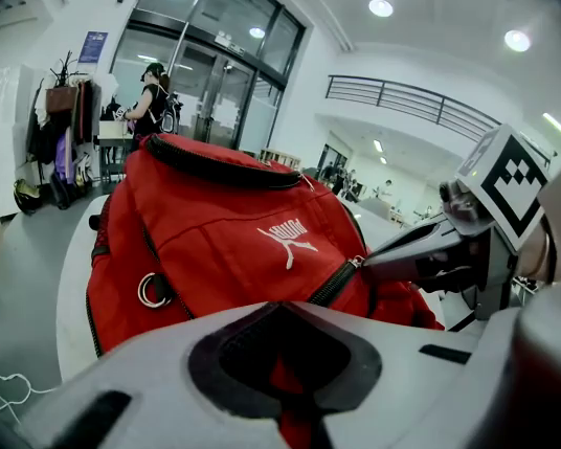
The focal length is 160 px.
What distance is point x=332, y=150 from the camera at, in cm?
Approx. 570.5 centimeters

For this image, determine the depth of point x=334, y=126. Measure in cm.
Approx. 465.1 centimeters

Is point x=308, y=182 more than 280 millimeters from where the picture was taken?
No

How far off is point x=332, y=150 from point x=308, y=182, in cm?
Approx. 651.4 centimeters

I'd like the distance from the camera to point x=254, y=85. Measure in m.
Approx. 2.667 meters

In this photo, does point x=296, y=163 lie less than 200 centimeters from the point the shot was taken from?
No

